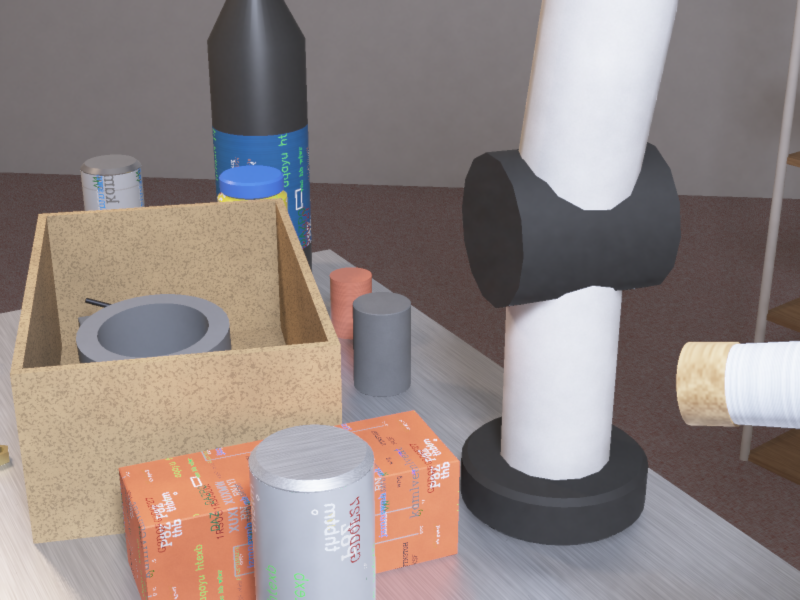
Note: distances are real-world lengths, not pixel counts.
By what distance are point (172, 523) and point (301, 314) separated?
0.261 meters

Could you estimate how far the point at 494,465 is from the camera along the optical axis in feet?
2.608

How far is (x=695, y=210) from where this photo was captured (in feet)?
12.154

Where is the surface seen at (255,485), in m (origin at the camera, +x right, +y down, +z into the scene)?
(-0.074, 0.096, 0.627)

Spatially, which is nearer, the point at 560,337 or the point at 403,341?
the point at 560,337

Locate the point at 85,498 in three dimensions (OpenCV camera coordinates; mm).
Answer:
(-199, 125, 769)

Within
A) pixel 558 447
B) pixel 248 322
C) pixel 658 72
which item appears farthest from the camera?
pixel 248 322

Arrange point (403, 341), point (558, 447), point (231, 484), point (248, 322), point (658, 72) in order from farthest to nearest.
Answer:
1. point (248, 322)
2. point (403, 341)
3. point (558, 447)
4. point (231, 484)
5. point (658, 72)

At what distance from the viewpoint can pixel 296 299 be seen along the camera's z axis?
3.051ft

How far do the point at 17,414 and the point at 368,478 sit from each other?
0.241 m

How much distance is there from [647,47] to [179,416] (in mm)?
358

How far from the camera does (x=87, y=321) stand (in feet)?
2.788

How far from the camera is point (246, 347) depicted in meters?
1.035

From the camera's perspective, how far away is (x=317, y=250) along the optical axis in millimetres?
3387

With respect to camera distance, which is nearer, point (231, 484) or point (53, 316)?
point (231, 484)

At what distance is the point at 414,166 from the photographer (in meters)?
3.901

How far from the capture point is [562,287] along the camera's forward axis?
2.358 ft

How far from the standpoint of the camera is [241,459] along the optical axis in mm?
737

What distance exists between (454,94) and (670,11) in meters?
3.190

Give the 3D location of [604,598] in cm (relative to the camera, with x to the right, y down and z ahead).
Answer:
(12.1, 17.7, 72.2)

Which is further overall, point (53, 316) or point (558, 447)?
point (53, 316)

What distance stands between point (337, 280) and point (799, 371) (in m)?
0.665

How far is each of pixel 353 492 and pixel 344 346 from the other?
0.427 m
